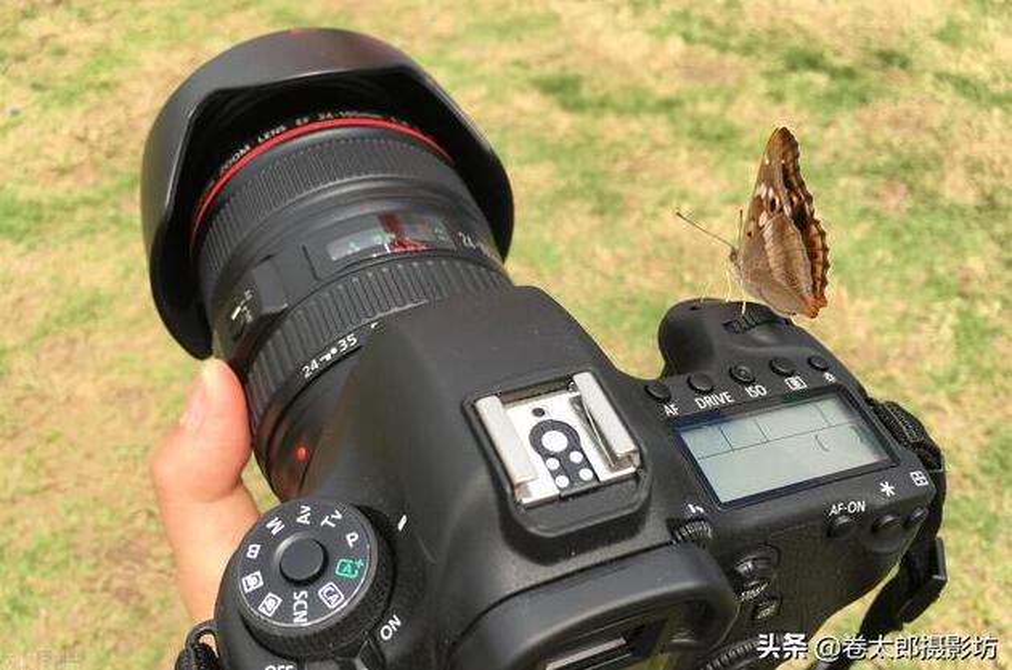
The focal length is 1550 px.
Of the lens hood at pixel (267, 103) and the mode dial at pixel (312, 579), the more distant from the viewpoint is the lens hood.
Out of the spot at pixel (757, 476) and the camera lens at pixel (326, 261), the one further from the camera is the camera lens at pixel (326, 261).
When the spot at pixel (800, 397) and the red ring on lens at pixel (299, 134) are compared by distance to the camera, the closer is the spot at pixel (800, 397).
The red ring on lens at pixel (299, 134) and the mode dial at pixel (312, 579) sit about 17.6 cm from each other.
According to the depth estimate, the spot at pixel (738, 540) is 36.8 cm from the camera.
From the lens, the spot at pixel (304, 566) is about 34.6 cm away.
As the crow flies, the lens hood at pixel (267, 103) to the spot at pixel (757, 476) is 20.6 cm.
